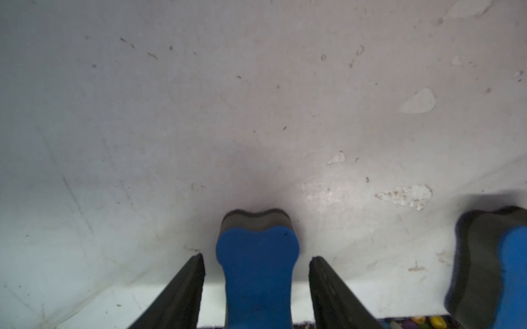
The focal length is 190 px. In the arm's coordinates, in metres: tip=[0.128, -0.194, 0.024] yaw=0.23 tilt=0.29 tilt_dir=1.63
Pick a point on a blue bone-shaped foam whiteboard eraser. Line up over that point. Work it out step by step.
Blue bone-shaped foam whiteboard eraser: at (257, 284)
Spot straight below the gripper: (259, 266)
Offset right in the image ~ -0.001 m
Offset up in the image ~ -0.001 m
Image right, in the arm's axes = (cos(yaw), sin(yaw)) = (cos(0.23), sin(0.23)) = (0.974, 0.228)
Image up, in the arm's axes = (-sin(yaw), cos(yaw)) = (-0.228, 0.974)
Move = offset right * image right + offset up * image up = -0.001 * (0.974, 0.228) + (-0.001) * (-0.228, 0.974) = (-0.001, -0.001) m
Goal = tip + move = (0.128, -0.194) + (-0.001, -0.001) = (0.127, -0.195) m
Length of the move = sqrt((-0.001)**2 + (-0.001)**2) = 0.001 m
Lined up to begin with (within 0.02 m)? 0.001 < 0.02, so yes
